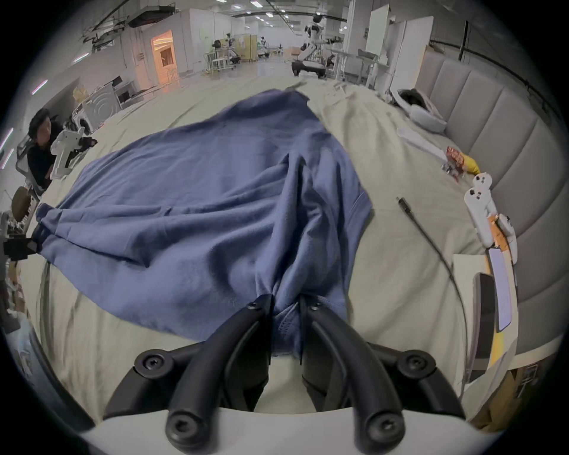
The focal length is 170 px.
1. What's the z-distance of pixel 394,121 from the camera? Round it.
About 34 centimetres.
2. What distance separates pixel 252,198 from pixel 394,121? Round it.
About 45 centimetres.
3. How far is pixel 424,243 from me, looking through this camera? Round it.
About 16 centimetres.
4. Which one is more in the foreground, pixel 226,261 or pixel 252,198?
Pixel 226,261.
